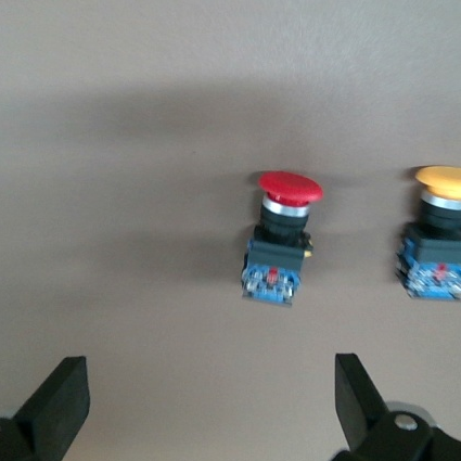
State whether the yellow-capped button appears left or right of the gripper.
Answer: right
Estimate the distance from the camera to the yellow-capped button.
Answer: 23.1 cm
